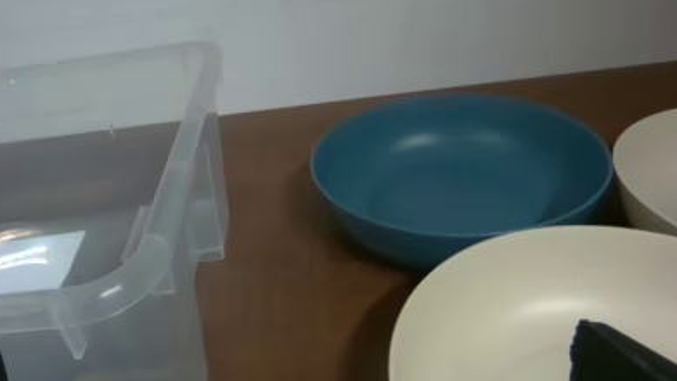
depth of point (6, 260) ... 410 mm
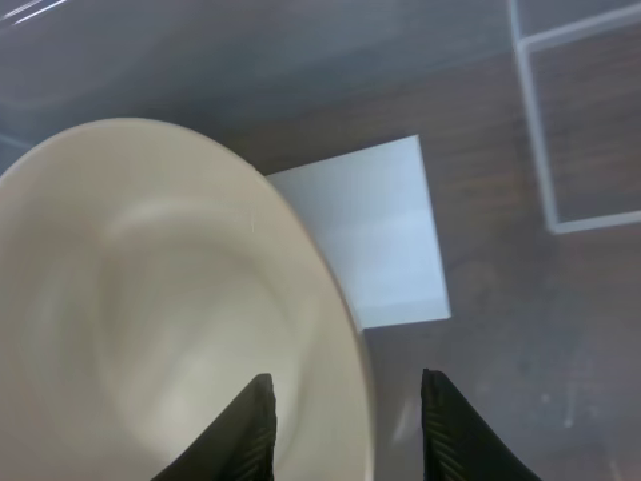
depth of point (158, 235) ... 199 mm
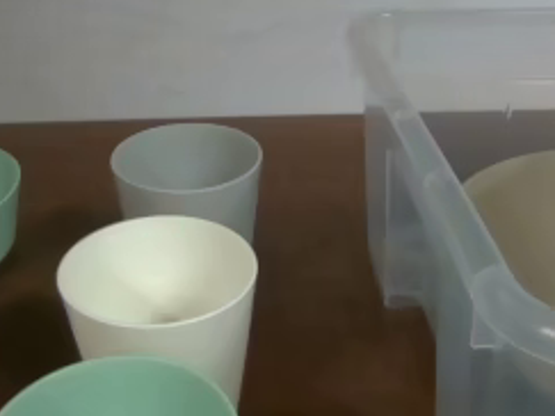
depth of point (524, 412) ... 200 mm
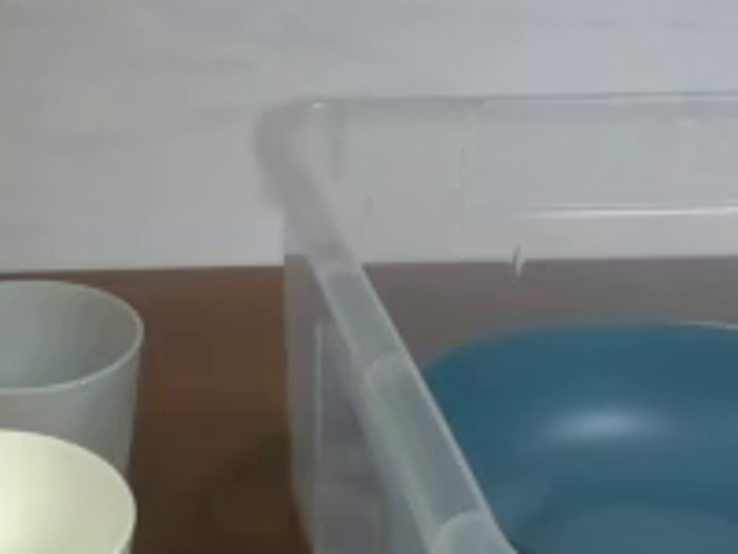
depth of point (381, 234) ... 428 mm
